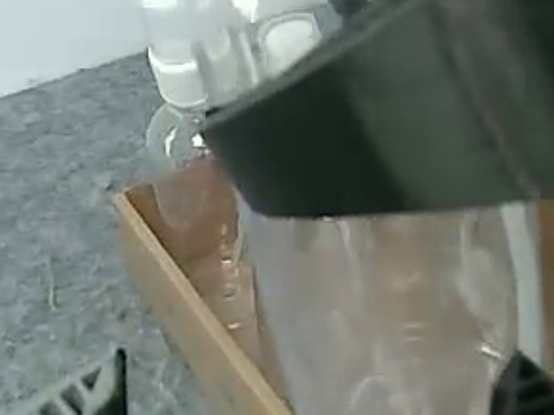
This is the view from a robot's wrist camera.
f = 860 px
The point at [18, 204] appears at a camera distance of 371 millimetres.
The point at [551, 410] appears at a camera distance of 106 millimetres.
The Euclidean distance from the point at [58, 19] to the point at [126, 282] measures 185 millimetres.
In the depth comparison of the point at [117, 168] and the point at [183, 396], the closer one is the point at [183, 396].
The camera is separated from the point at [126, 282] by 330 millimetres.
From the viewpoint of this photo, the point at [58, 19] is 450 millimetres away.
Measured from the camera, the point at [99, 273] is 335 millimetres away.
